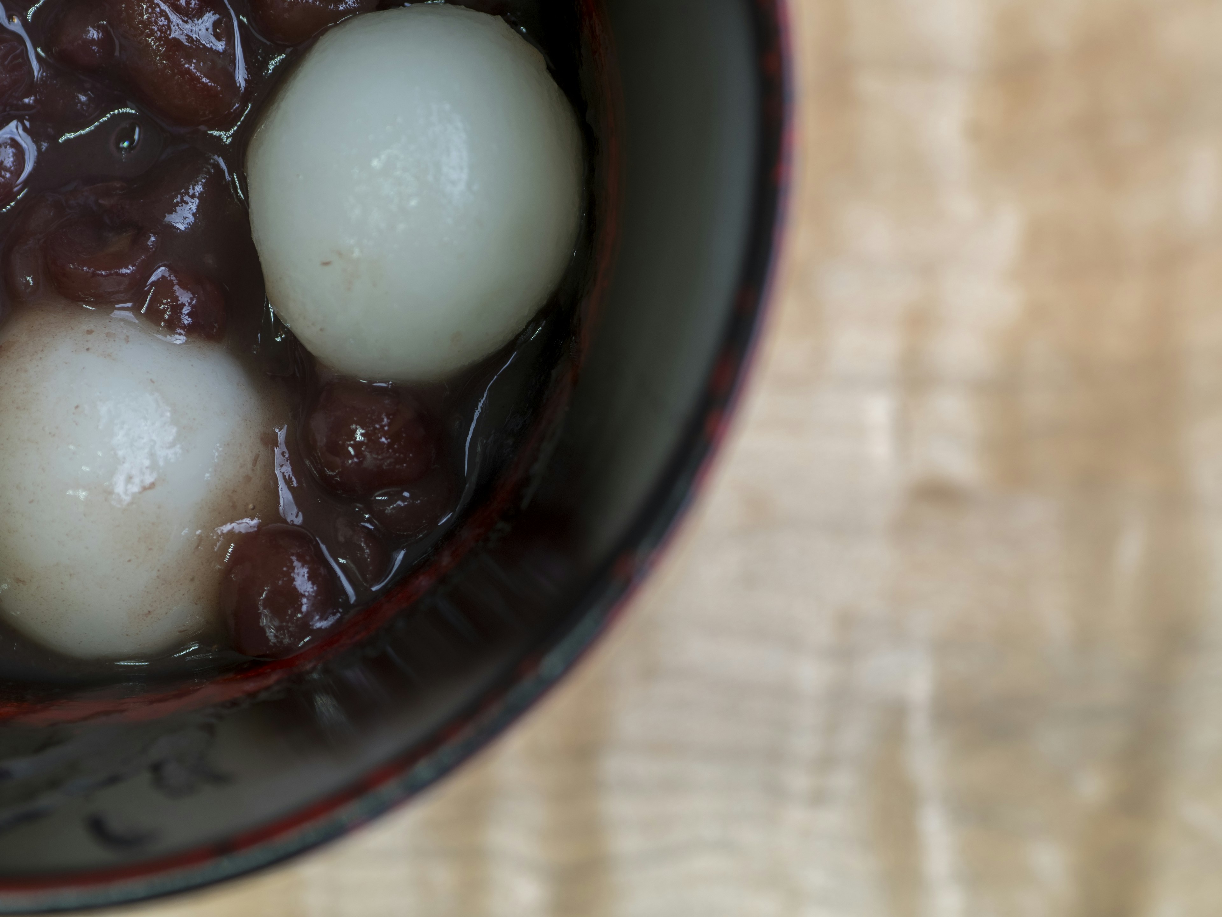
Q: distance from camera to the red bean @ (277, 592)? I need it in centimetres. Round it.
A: 12
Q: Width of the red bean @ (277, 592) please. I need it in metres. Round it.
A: 0.01
